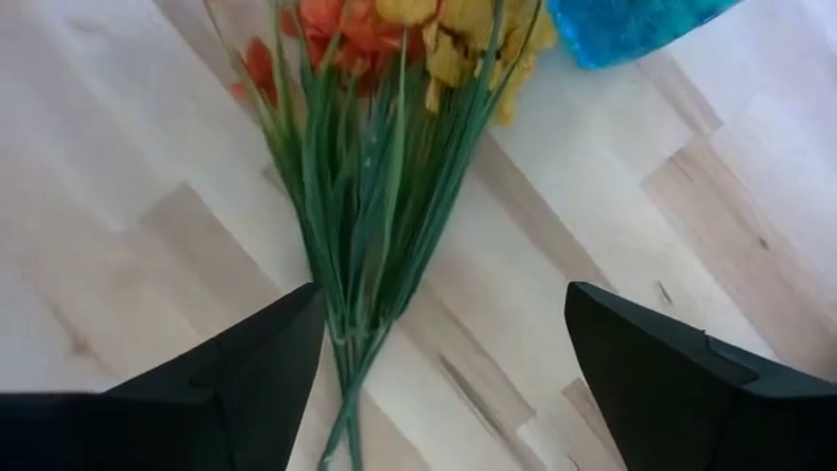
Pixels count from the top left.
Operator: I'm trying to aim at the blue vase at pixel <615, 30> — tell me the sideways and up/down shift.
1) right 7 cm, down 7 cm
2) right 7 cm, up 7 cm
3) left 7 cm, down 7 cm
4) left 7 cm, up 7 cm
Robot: 2)
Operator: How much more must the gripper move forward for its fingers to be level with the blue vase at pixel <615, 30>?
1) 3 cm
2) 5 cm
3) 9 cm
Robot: 3)
